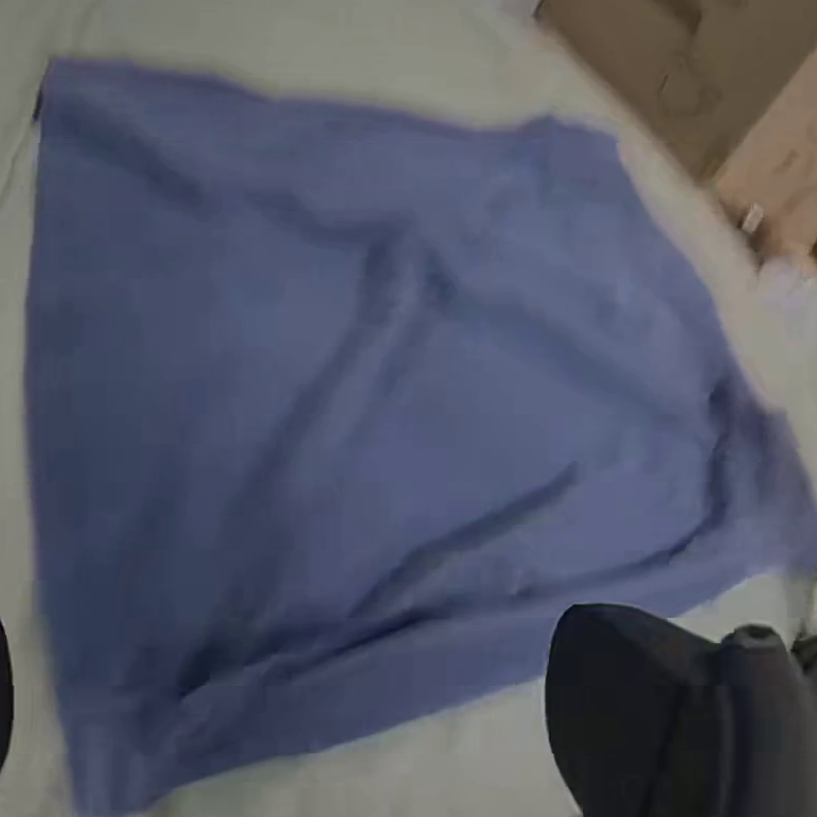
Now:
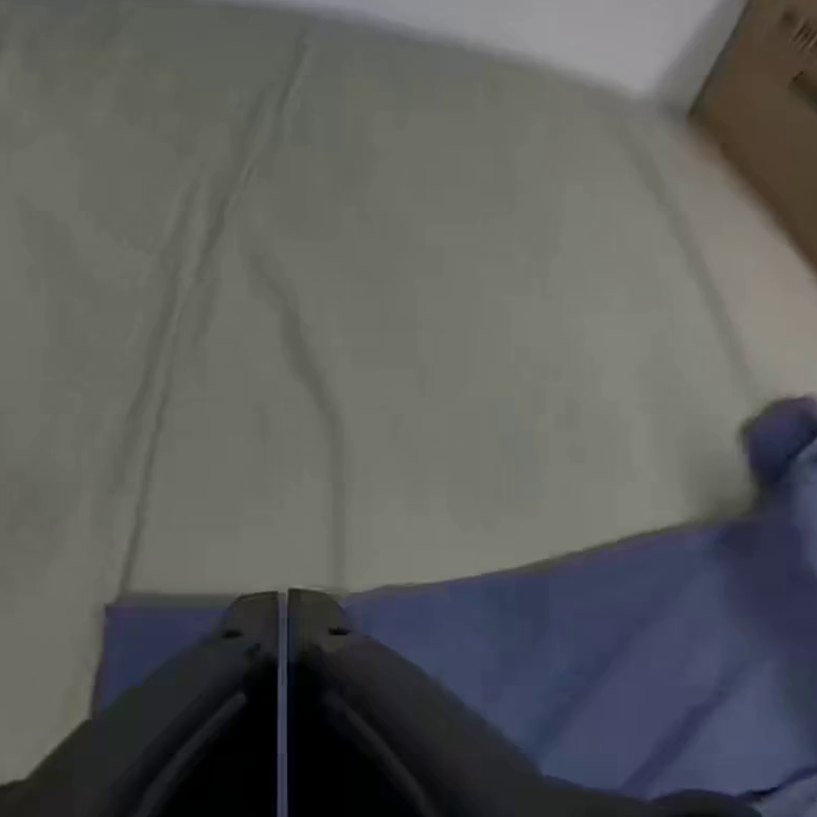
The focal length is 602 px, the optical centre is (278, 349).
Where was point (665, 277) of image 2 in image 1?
[490, 94]
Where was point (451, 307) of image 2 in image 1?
[289, 79]
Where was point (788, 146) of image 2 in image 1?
[623, 29]
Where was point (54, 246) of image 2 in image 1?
out of view
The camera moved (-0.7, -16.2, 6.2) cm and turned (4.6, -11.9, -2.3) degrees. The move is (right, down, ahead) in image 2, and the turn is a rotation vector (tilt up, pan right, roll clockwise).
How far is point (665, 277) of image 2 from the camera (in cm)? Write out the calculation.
Match in image 1: (490, 94)
Lens distortion: too large to triangulate
Depth ~ 52.8 cm
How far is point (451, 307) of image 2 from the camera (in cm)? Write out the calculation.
Match in image 1: (289, 79)
Lens distortion: too large to triangulate
Depth ~ 43.3 cm
